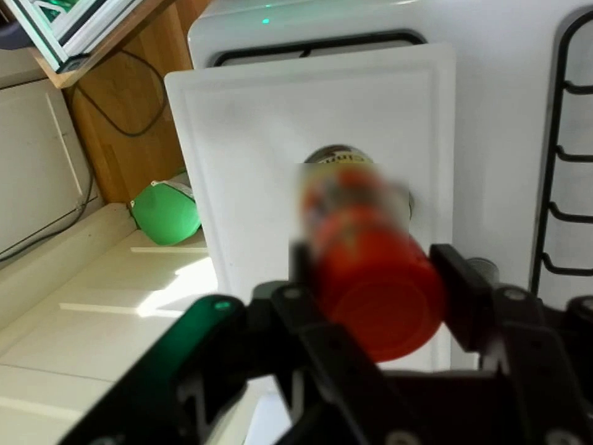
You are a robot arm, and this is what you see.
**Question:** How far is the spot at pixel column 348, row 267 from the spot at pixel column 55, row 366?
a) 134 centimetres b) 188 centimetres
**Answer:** a

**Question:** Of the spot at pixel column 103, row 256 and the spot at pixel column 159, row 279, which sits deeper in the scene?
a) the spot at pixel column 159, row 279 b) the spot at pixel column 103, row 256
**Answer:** b

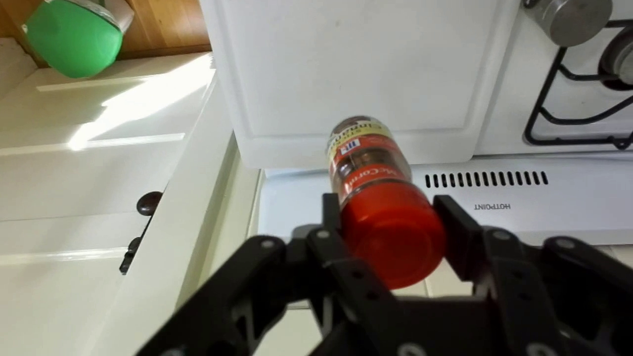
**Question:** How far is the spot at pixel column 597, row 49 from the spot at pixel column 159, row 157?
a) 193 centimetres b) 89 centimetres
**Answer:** b

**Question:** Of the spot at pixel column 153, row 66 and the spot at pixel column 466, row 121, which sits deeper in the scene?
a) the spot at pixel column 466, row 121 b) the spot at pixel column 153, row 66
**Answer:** b

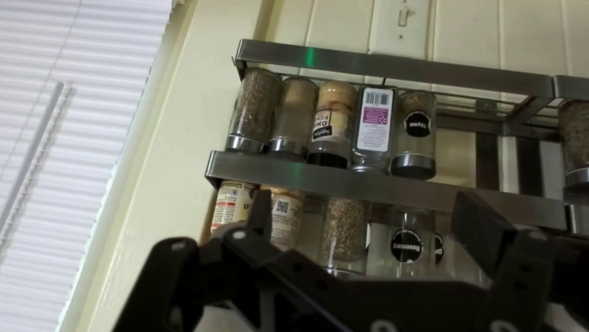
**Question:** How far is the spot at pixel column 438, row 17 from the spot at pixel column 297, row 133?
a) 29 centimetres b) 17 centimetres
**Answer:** a

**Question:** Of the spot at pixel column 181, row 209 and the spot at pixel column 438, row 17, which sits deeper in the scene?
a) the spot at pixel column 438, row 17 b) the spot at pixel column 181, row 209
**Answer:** a

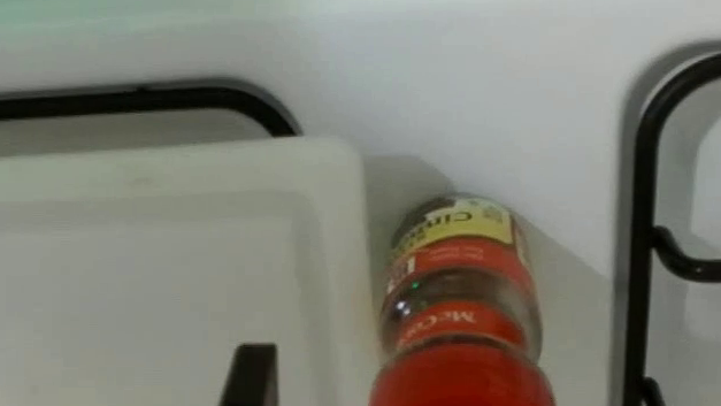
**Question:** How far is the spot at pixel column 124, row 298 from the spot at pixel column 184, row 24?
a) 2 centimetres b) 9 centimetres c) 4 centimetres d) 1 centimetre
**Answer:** b

